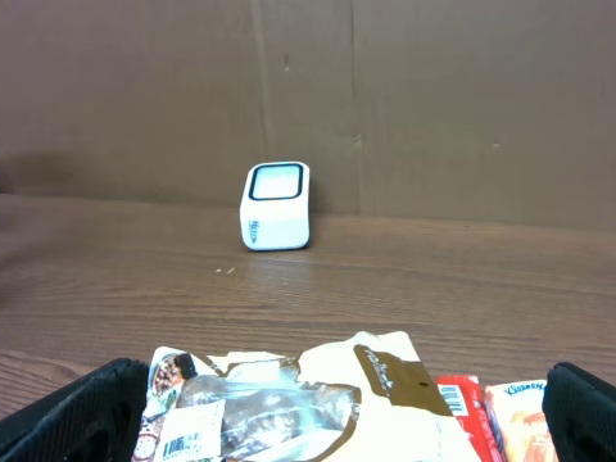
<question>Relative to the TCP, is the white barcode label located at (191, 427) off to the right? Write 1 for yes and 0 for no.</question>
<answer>0</answer>
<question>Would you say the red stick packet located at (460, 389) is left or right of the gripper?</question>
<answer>right</answer>
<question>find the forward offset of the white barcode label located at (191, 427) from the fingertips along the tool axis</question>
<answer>11.2 cm</answer>
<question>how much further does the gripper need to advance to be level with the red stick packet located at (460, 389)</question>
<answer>16.8 cm</answer>
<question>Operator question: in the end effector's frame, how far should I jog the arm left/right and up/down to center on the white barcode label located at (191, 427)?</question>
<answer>9.8 cm to the left, 15.1 cm down</answer>
